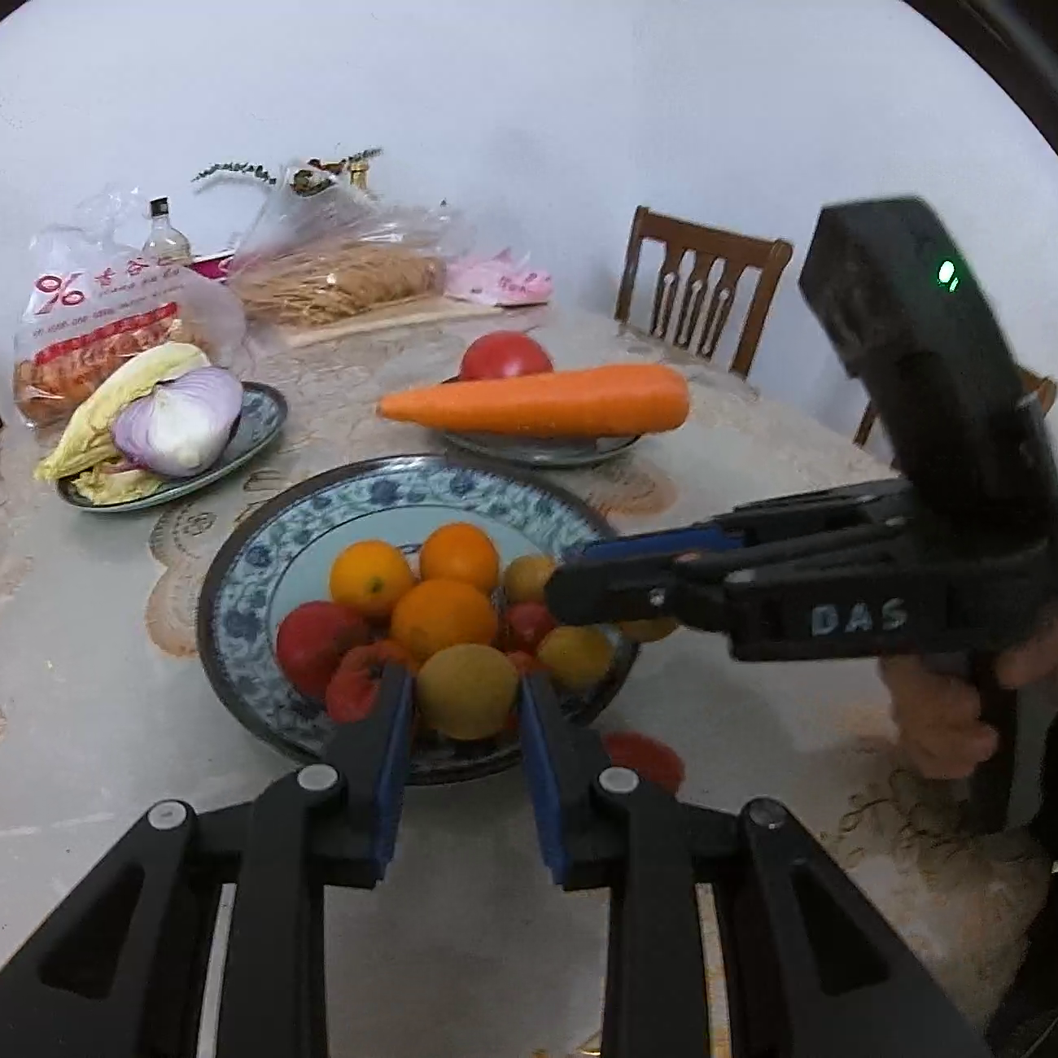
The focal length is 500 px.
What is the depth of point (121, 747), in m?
0.145
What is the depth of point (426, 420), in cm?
27.4
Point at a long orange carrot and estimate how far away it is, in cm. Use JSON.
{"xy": [624, 398], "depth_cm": 26.2}
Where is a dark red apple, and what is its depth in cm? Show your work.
Pixel: (316, 633)
Edges: (287, 678), (345, 607)
Size in the image = sqrt((345 - 287)**2 + (678 - 607)**2) = 92 px
Physical size ~ 2.9 cm
Distance from the camera = focal length * physical size / size in the image = 500 * 2.9 / 92 = 15.8 cm
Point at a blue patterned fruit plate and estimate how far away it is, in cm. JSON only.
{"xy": [276, 560], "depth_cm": 21.3}
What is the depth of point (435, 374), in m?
0.413
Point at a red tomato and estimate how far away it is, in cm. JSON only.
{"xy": [502, 354], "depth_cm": 30.3}
